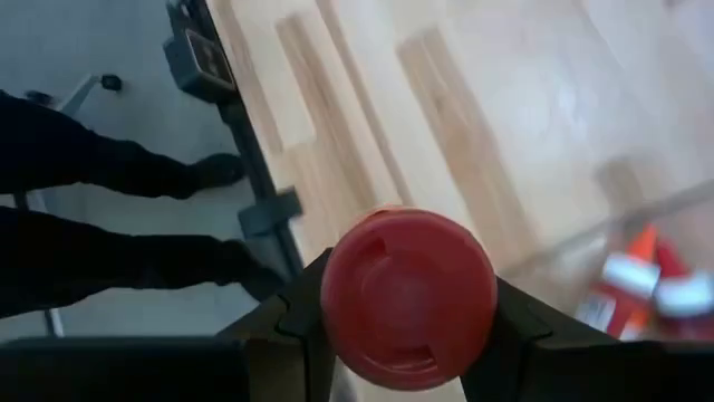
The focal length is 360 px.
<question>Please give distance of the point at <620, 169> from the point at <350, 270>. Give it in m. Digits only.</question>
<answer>0.26</answer>
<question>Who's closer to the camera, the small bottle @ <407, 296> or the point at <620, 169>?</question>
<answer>small bottle @ <407, 296></answer>
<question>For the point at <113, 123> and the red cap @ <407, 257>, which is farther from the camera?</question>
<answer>point at <113, 123></answer>
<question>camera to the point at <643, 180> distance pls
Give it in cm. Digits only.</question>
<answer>25</answer>
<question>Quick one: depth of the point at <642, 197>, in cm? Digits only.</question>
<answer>25</answer>
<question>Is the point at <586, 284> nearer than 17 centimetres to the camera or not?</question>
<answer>no</answer>
